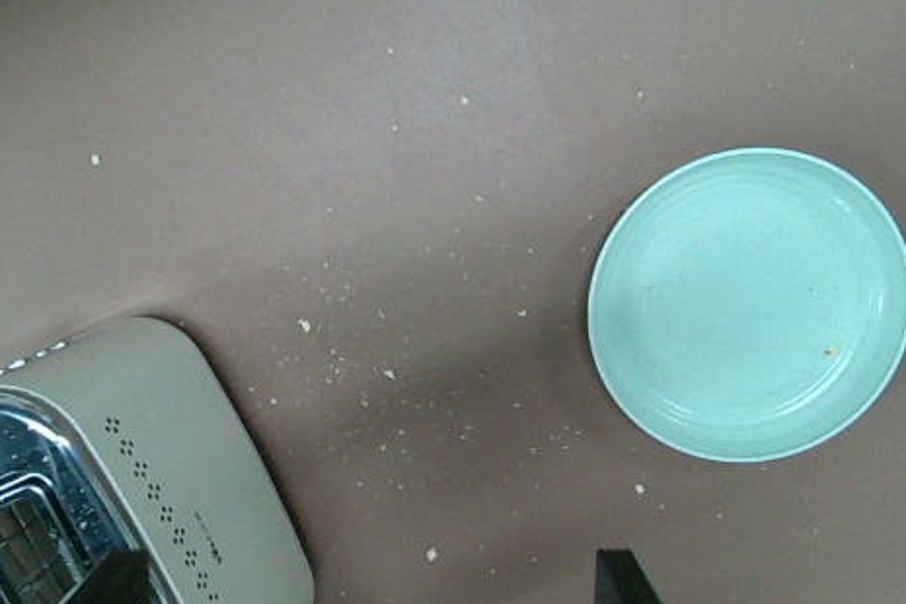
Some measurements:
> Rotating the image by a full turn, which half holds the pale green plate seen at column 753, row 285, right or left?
Right.
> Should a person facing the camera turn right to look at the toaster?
Yes.
